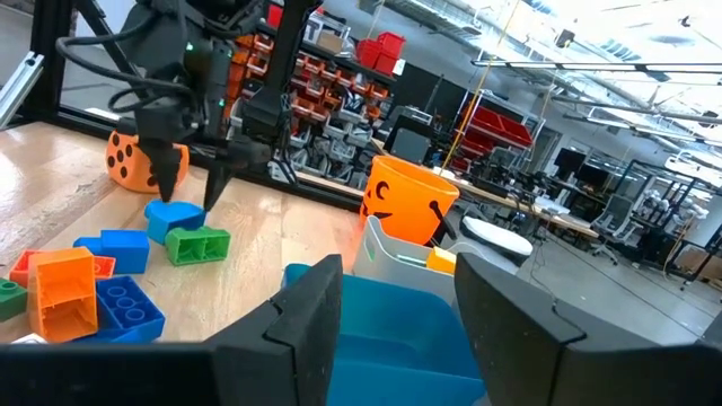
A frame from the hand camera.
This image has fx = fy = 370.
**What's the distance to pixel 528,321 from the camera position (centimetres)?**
It's roughly 6.6 cm from the lens.

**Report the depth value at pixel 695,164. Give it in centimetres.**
Depth: 458.8 cm.

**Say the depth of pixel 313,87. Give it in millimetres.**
It's 2176 mm away.

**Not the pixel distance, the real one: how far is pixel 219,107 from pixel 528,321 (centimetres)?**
They're about 43.5 cm apart.

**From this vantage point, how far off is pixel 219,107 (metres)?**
It's 0.429 m away.

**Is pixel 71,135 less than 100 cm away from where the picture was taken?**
yes

